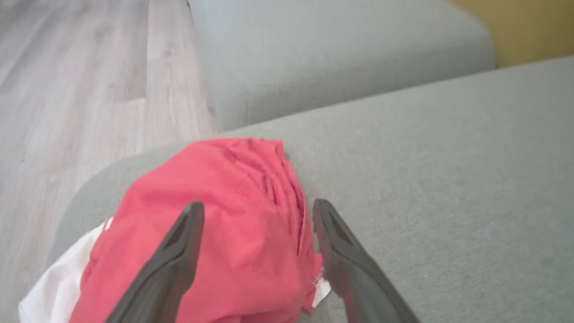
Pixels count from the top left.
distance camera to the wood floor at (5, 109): 1048 mm.
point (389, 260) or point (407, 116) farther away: Point (407, 116).
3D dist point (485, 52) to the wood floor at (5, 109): 1652 mm.
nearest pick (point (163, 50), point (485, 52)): Point (485, 52).
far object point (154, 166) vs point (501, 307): Point (154, 166).
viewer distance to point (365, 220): 249 mm.
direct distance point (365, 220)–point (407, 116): 168 mm.
